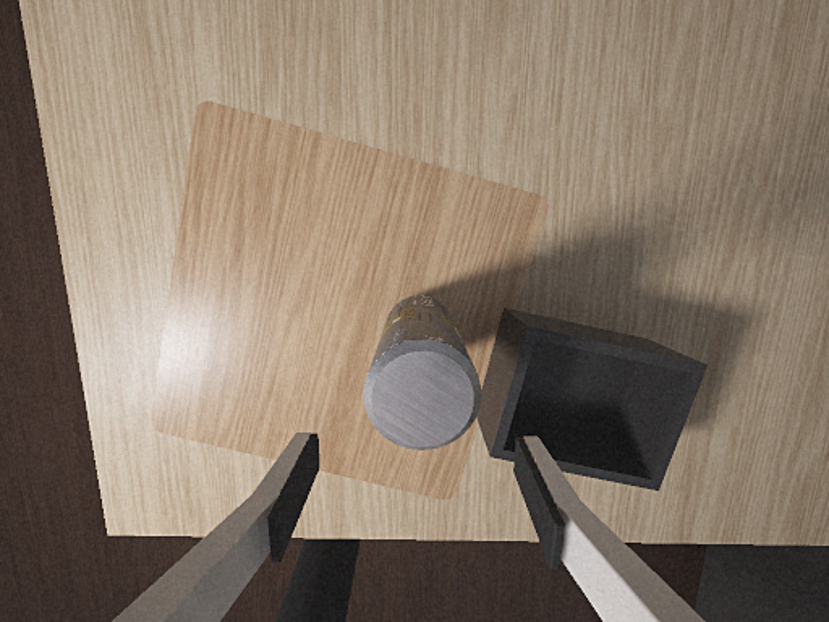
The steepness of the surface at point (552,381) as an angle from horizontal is 0°.
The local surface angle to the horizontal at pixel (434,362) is 1°.
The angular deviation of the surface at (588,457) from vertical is 0°.
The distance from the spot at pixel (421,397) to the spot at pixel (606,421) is 0.213 m.
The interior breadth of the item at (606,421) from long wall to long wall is 0.077 m.
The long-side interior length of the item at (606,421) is 0.104 m.
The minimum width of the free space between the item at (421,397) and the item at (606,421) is 0.035 m.
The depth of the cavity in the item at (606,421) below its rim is 0.055 m.
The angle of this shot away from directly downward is 11°.
